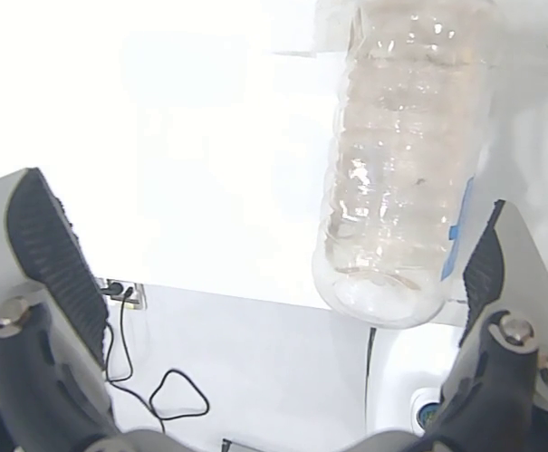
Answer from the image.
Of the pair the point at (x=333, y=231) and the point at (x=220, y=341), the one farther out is the point at (x=220, y=341).
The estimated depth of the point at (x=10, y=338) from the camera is 8.4 cm.
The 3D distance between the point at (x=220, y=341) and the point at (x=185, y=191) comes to 91.9 cm.
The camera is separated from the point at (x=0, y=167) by 29.6 cm.
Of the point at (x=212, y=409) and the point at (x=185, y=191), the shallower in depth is the point at (x=185, y=191).
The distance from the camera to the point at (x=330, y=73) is 21.5 cm.
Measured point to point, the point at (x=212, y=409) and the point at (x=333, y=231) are 115.4 cm apart.
